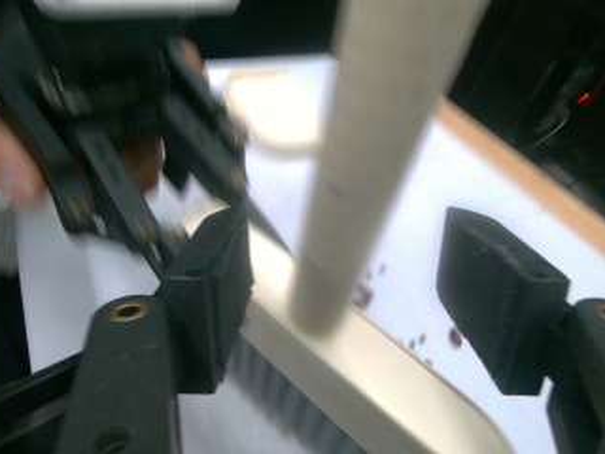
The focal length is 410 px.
Give me the range from the camera to the surface at column 104, row 122. Give it in centimeters. A rough figure will do.

17 centimetres

Estimate depth: the surface at column 190, row 106. Give it in centimeters. A rough figure will do.

19 centimetres

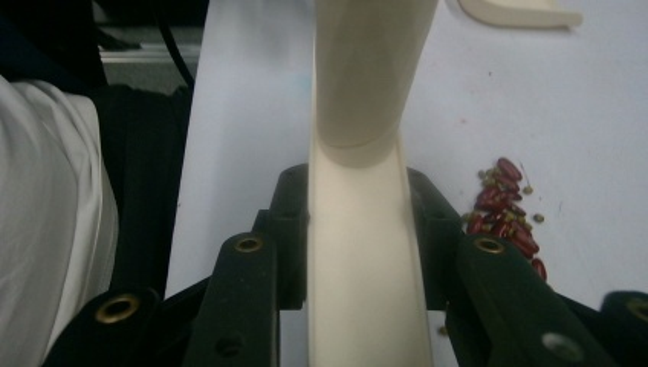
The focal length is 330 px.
Give me the range from the camera to the surface at column 579, row 178. Give it in centimeters. A rough figure will do.

21 centimetres

Estimate depth: the surface at column 492, row 220. Give it in centimeters. A rough figure will do.

18 centimetres

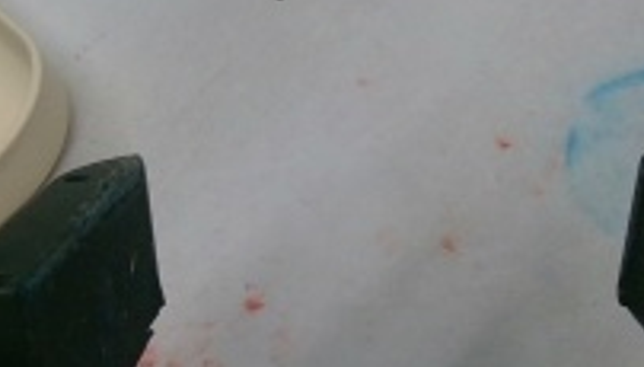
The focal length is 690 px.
Give me the range from the camera to the surface at column 467, row 307. Give it in centimeters. A rough figure will do.

14 centimetres

Estimate depth: the surface at column 444, row 157. Give it in centimeters. A rough figure will do.

16 centimetres

